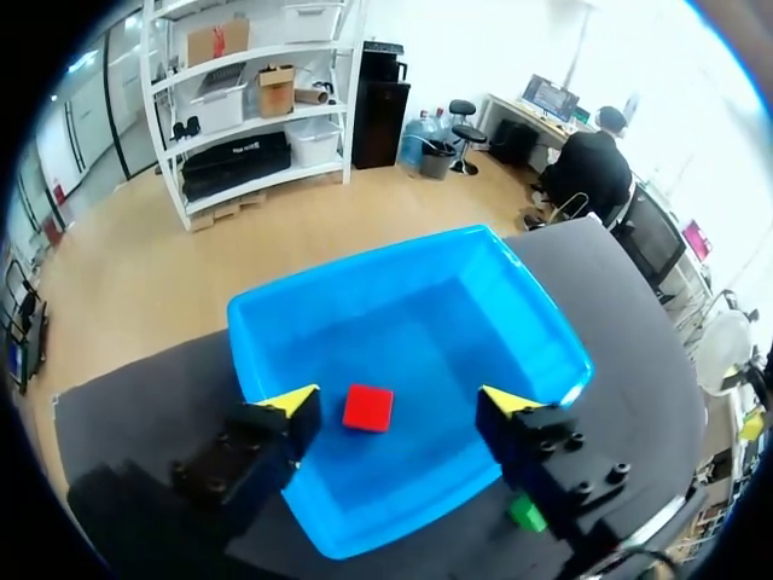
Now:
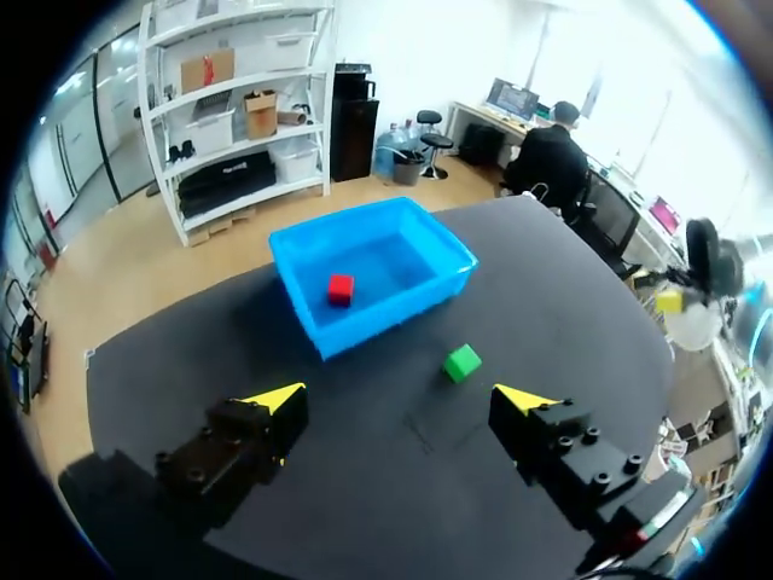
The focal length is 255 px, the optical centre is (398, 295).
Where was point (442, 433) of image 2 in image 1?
out of view
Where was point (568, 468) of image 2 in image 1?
on the gripper
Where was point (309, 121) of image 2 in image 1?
[331, 101]
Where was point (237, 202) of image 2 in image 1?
[246, 186]
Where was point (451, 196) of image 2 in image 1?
[481, 196]
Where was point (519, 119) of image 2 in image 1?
[557, 119]
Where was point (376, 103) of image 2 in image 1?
[406, 87]
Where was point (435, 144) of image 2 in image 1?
[467, 137]
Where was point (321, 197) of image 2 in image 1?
[340, 185]
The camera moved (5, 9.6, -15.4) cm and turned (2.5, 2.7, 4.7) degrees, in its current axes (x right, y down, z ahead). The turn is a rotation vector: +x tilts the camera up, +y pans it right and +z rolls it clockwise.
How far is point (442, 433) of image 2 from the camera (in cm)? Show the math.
Match in image 1: out of view, so can't triangulate
Depth by eye ≈ 24.7 cm
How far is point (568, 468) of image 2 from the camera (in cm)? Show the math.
Match in image 1: it moves with the camera, so can't triangulate
Depth by eye ≈ 3.8 cm
